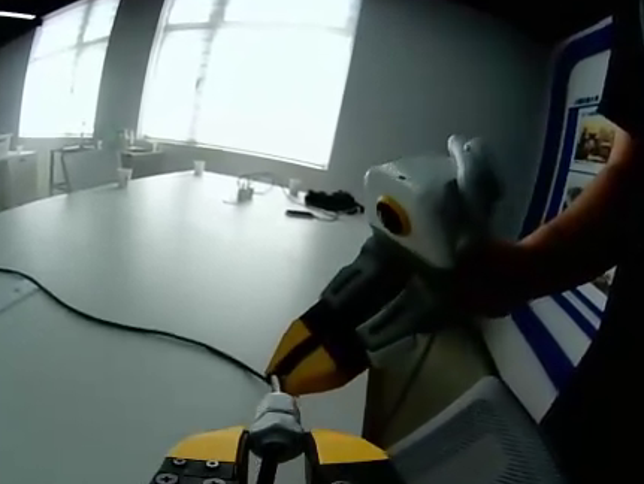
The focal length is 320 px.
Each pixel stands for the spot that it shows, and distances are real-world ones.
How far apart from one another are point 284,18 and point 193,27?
88.6 cm

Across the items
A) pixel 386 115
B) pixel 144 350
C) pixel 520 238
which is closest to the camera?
pixel 144 350

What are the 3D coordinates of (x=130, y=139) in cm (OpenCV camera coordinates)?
(-179.4, -107.4, 256.2)

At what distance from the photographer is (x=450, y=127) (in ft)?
6.934

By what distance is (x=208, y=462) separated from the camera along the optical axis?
0.075m

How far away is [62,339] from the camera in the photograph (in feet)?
1.023

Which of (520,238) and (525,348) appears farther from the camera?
(520,238)

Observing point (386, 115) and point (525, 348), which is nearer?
point (525, 348)

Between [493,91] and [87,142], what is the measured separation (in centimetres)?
389.9

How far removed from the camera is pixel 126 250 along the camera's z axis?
24.77 inches

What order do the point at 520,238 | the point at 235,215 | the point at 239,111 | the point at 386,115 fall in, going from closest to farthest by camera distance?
the point at 235,215 → the point at 520,238 → the point at 386,115 → the point at 239,111

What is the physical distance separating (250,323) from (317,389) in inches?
13.03

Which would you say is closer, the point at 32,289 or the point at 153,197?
the point at 32,289

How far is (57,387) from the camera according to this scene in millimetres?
240

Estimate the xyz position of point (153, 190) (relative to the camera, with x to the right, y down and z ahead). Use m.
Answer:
(-0.738, -0.253, 1.255)

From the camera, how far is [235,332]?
46.0cm

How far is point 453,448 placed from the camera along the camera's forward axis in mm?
228

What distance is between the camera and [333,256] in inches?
36.66

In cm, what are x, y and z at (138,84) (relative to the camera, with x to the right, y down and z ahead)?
(-170.8, -165.0, 246.6)

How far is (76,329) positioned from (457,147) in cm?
49.8

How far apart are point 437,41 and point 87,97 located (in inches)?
136.89

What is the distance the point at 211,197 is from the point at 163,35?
241.3cm

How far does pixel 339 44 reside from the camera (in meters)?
2.177
